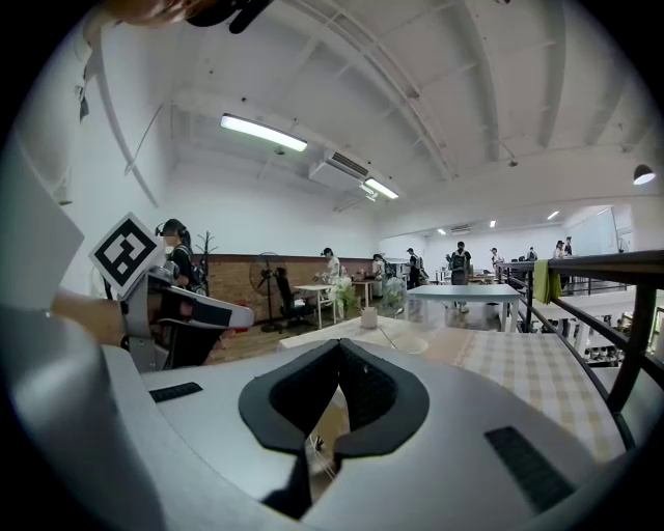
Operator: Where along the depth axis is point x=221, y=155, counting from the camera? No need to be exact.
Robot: 218 cm
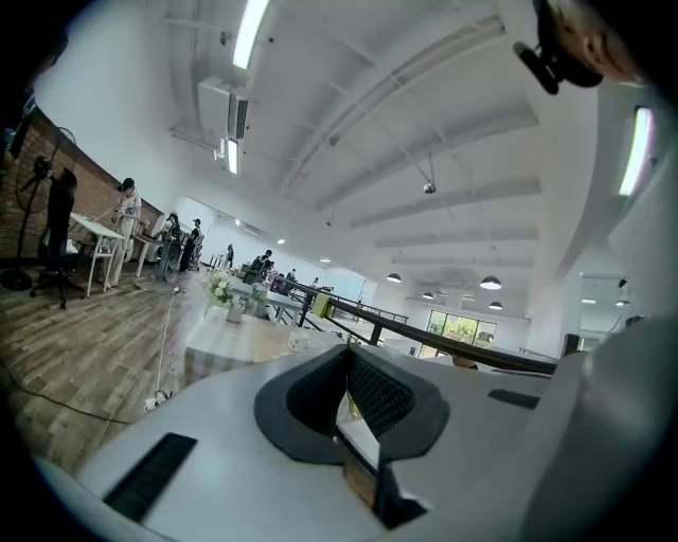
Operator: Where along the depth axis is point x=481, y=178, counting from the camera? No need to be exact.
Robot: 214 cm
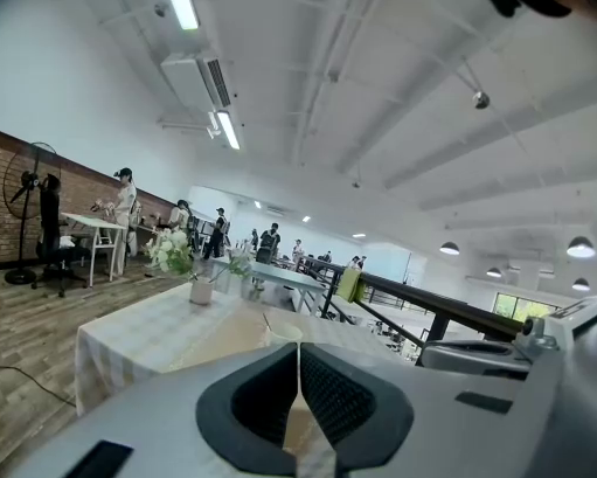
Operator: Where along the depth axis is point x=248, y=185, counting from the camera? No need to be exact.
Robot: 449 cm
